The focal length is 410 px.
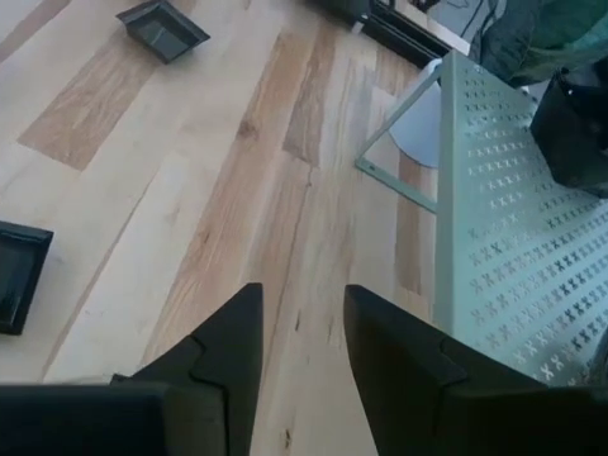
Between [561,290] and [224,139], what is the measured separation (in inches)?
10.34

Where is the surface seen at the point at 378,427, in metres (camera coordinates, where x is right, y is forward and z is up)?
(0.015, 0.085, -0.040)

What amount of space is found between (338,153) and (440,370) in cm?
36.9

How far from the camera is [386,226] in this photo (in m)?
0.402

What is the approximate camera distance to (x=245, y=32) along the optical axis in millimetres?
449

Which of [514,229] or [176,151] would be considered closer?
[514,229]

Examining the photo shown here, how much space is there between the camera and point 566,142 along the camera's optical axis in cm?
28.6

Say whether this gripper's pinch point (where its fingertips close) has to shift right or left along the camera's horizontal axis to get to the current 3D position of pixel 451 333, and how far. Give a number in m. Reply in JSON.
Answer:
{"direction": "right", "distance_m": 0.061}

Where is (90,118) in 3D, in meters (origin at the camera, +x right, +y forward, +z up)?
(-0.160, 0.295, 0.082)

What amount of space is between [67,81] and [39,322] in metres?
0.190

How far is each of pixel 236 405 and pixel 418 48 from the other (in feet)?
2.058

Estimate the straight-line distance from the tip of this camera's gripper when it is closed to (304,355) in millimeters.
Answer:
193

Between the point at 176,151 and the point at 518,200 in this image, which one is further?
the point at 176,151

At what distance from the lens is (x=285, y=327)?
293 millimetres

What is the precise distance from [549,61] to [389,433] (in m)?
0.403

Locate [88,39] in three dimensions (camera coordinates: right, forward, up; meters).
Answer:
(-0.183, 0.332, 0.160)

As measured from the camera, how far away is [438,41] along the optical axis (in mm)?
647

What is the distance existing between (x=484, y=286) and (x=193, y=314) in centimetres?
17.0

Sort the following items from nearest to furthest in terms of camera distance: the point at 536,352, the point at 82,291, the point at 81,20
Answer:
the point at 536,352, the point at 82,291, the point at 81,20

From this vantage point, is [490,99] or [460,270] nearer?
[460,270]

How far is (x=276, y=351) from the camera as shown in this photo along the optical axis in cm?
28.0

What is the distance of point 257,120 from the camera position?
1.264 ft

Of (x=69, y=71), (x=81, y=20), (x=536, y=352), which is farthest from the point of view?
(x=81, y=20)

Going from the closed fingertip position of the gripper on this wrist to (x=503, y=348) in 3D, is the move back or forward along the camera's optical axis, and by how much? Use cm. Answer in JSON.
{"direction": "forward", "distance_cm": 7.5}

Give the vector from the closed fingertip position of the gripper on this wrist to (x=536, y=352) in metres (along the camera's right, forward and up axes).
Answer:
(0.105, 0.086, -0.037)

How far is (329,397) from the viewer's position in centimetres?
28.4

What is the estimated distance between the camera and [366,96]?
1.647ft
